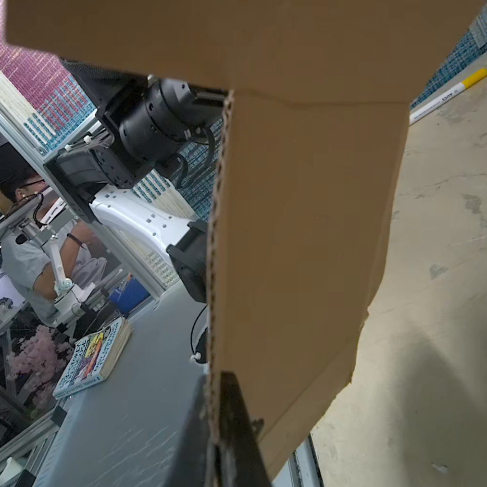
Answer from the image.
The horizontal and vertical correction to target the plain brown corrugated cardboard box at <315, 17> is 0.025m right and 0.090m up.
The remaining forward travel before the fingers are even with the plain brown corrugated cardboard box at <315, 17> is 0.025m.
